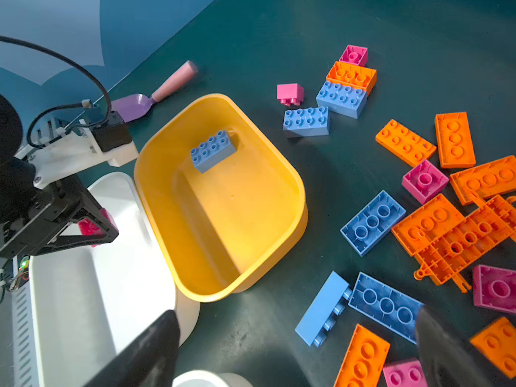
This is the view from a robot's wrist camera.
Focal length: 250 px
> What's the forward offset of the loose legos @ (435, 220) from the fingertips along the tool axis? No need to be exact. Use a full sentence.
To be level with the loose legos @ (435, 220), the gripper must still advance 15 cm.
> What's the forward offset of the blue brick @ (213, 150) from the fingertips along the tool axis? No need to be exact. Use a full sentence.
To be level with the blue brick @ (213, 150), the gripper must still advance 29 cm.
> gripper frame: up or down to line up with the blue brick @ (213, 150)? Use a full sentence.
In the tool frame, pointing straight at the blue brick @ (213, 150) requires the gripper to move down.
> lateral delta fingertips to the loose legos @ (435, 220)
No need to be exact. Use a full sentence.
For the fingers to line up with the loose legos @ (435, 220), the hand should shift 15 cm right.
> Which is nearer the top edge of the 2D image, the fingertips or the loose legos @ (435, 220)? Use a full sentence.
The loose legos @ (435, 220) is closer to the top edge than the fingertips.
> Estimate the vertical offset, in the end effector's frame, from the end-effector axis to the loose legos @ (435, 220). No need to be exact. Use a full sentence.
The up/down offset of the loose legos @ (435, 220) from the tool axis, in the tool frame, is 6 cm down.
